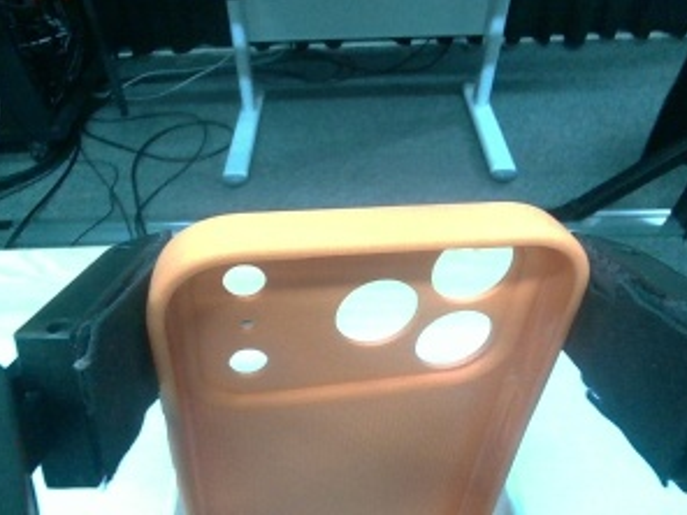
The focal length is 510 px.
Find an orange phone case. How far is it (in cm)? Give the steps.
Pixel: (411, 346)
Opposite edges: (154, 359), (555, 359)
Apparent size = 555 - 154 = 401 px
Actual size ≈ 7.0 cm
Distance = focal length × actual size / apparent size = 510 × 7.0 / 401 = 8.9 cm
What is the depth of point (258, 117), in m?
1.669
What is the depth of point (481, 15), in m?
1.443
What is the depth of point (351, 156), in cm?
150.5
